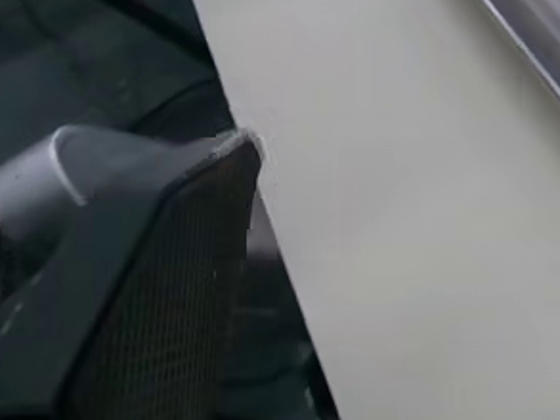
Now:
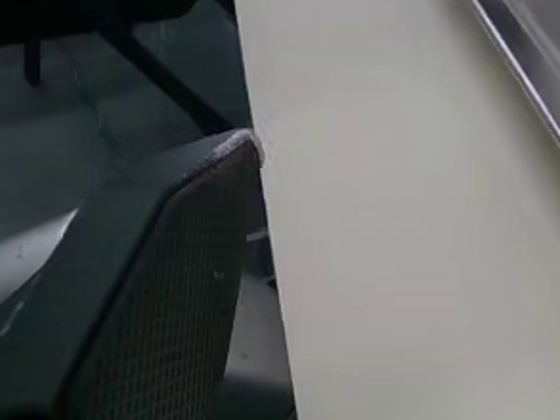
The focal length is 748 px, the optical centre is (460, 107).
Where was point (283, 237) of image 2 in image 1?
[245, 108]
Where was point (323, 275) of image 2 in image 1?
[285, 132]
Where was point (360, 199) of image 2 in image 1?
[306, 64]
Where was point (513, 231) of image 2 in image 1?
[441, 68]
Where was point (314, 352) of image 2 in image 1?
[287, 193]
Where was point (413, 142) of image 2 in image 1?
[346, 7]
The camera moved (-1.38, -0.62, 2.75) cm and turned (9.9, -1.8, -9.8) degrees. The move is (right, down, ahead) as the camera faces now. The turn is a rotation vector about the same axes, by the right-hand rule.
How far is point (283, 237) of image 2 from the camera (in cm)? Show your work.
Match in image 1: (245, 108)
Lens distortion: small
With the camera's turn undone = (245, 108) rotated by (-9.9, 1.8, 9.8) degrees = (260, 202)
Disparity in y = 202 - 237 = -35 px
Pixels from centre = 202 - 107 = 95 px
Depth = (focal length × move down - pixels from centre × move ahead) / disparity = (748 × (-0.62) - 95 × 2.75) / (-35) = (-463.76 - 261.25) / (-35) = -725.01 / (-35) = 20.7 cm
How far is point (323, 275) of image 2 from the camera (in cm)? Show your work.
Match in image 1: (285, 132)
Lens distortion: small
With the camera's turn undone = (285, 132) rotated by (-9.9, 1.8, 9.8) degrees = (294, 233)
Disparity in y = 233 - 275 = -42 px
Pixels from centre = 233 - 107 = 126 px
Depth = (focal length × move down - pixels from centre × move ahead) / disparity = (748 × (-0.62) - 126 × 2.75) / (-42) = (-463.76 - 346.5) / (-42) = -810.26 / (-42) = 19.3 cm
